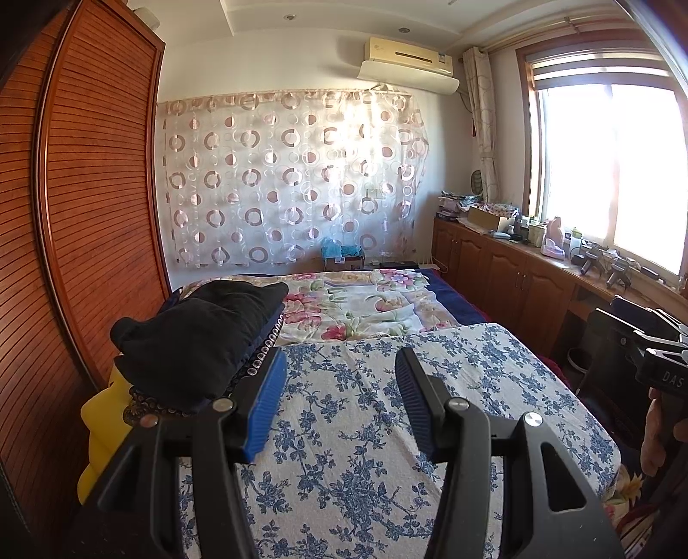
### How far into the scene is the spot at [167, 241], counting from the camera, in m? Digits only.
1.833

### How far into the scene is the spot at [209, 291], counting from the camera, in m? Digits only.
0.425

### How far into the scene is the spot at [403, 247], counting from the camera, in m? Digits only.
2.288

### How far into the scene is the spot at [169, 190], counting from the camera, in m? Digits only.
1.686

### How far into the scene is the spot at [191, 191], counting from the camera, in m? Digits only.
1.742

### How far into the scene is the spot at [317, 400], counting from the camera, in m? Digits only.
0.352

